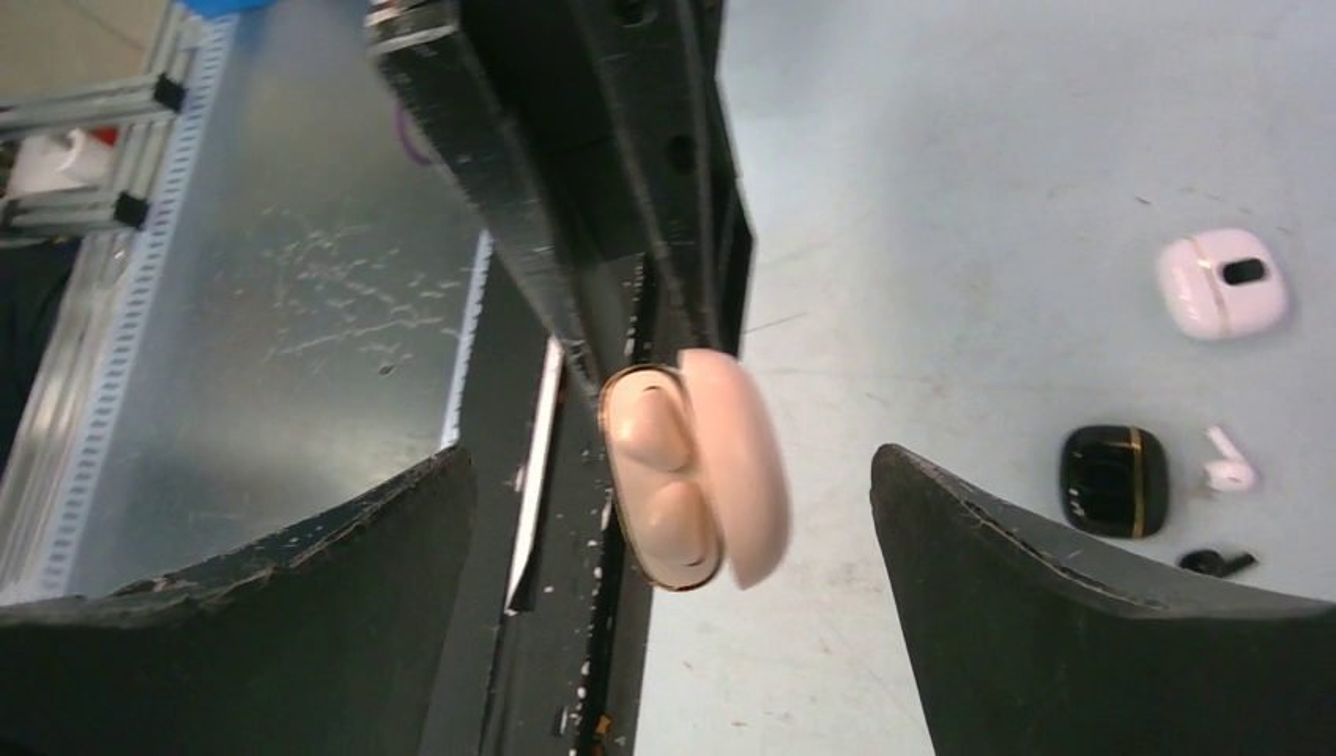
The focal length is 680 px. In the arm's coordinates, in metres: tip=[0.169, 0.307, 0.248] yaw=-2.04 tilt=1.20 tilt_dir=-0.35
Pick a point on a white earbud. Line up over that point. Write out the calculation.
White earbud: pixel (1231, 476)
Spot straight below the gripper: (670, 460)
Error right in the picture: about 0.194 m
Error up in the picture: about 0.018 m (measured parallel to the ground, though from here the point appears below the landing spot)
Picture right, in the arm's axes = (cos(yaw), sin(yaw)) = (cos(-2.04), sin(-2.04)) = (-0.452, -0.892)
Picture up, in the arm's axes = (-sin(yaw), cos(yaw)) = (0.892, -0.452)
Move = error right * picture right + error up * picture up = 0.194 * (-0.452, -0.892) + 0.018 * (0.892, -0.452) = (-0.072, -0.181) m
Goal = tip + move = (0.169, 0.307) + (-0.072, -0.181) = (0.097, 0.126) m
Length of the move = sqrt((-0.072)^2 + (-0.181)^2) = 0.195 m
Lined up to begin with (within 0.02 m)? 0.195 >= 0.02, so no
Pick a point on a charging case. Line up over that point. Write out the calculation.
Charging case: pixel (1221, 287)
Spot straight below the gripper: (670, 460)
Error right in the picture: about 0.202 m
Error up in the picture: about 0.104 m
Picture right, in the arm's axes = (cos(yaw), sin(yaw)) = (cos(-2.04), sin(-2.04)) = (-0.452, -0.892)
Picture up, in the arm's axes = (-sin(yaw), cos(yaw)) = (0.892, -0.452)
Move = error right * picture right + error up * picture up = 0.202 * (-0.452, -0.892) + 0.104 * (0.892, -0.452) = (0.001, -0.227) m
Goal = tip + move = (0.169, 0.307) + (0.001, -0.227) = (0.170, 0.080) m
Length of the move = sqrt(0.001^2 + (-0.227)^2) = 0.227 m
Lined up to begin with (within 0.02 m)? 0.227 >= 0.02, so no
